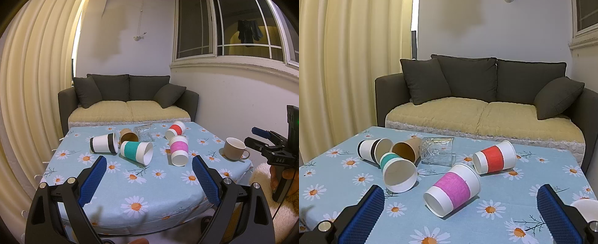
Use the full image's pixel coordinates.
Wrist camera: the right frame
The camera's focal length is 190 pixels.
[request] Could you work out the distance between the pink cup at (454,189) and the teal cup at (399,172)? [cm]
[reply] 12.9
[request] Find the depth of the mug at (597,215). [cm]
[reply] 19.9
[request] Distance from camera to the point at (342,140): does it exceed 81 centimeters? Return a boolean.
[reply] true
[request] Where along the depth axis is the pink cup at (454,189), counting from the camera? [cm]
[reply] 31.0
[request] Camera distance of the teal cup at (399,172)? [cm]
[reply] 37.3
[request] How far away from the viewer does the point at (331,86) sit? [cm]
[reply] 98.4
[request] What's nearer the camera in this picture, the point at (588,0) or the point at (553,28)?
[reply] point at (588,0)
